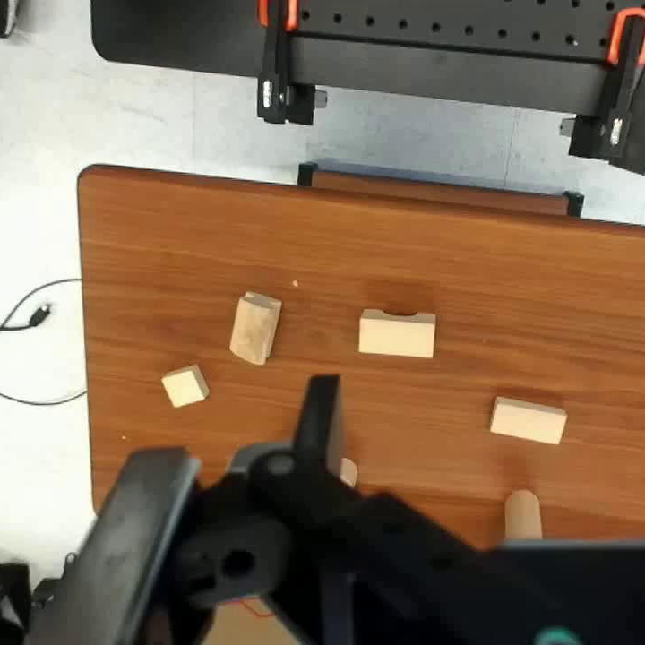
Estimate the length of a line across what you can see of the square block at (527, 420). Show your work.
Real size ≈ 6.2 cm
Edge pixels: (492, 413), (564, 428)
Size in the image = sqrt((564 - 492)^2 + (428 - 413)^2) = 74 px
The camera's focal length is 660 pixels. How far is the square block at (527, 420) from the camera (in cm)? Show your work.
Depth = focal length * real size / size in the image = 660 * 6.2 / 74 = 55.3 cm
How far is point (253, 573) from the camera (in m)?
0.12
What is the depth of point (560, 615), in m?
0.07
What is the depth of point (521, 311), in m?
0.55
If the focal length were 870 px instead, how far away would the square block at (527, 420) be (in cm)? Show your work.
Depth = focal length * real size / size in the image = 870 * 6.2 / 74 = 72.9 cm
